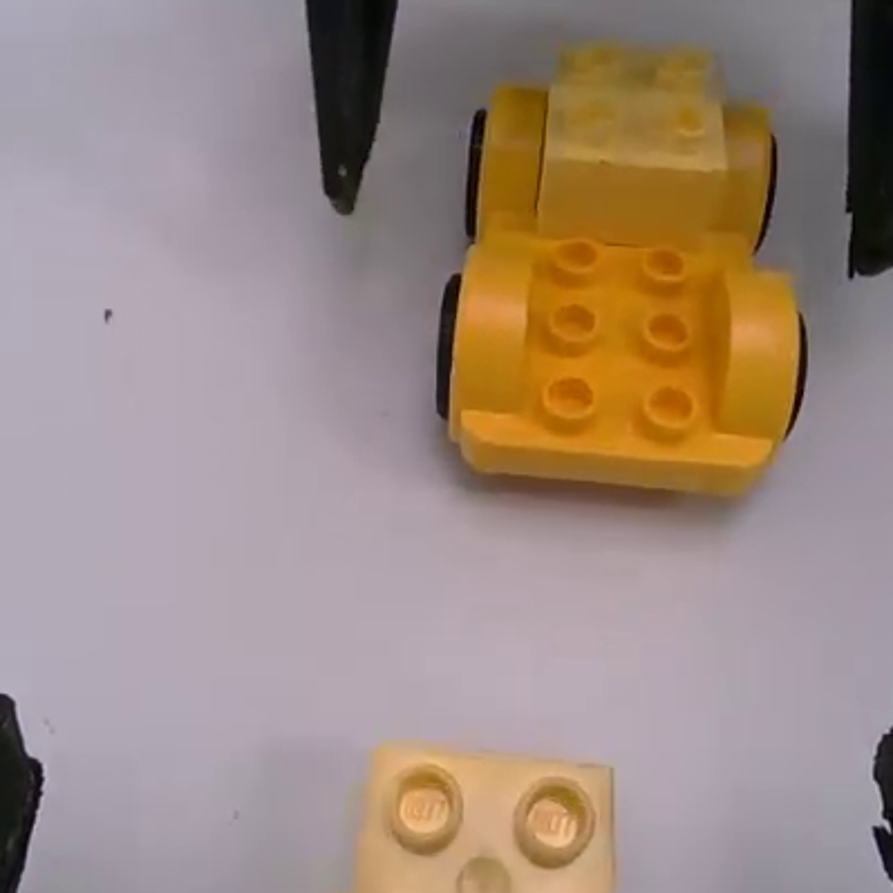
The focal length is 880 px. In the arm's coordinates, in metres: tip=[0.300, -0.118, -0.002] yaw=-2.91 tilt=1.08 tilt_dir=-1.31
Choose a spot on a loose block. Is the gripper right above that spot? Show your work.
Loose block: pixel (486, 862)
Where the gripper would land: (458, 797)
Offset right in the image ≈ 0.003 m
Offset up in the image ≈ -0.008 m
Image right, in the arm's axes = (cos(yaw), sin(yaw)) = (cos(-2.91), sin(-2.91)) = (-0.973, -0.230)
Image up, in the arm's axes = (-sin(yaw), cos(yaw)) = (0.230, -0.973)
Move = offset right * image right + offset up * image up = 0.003 * (-0.973, -0.230) + (-0.008) * (0.230, -0.973) = (-0.005, 0.007) m
Goal = tip + move = (0.300, -0.118) + (-0.005, 0.007) = (0.295, -0.111) m
Distance to move = sqrt((-0.005)^2 + 0.007^2) = 0.009 m
Lined up (within 0.02 m)? 0.009 < 0.02, so yes
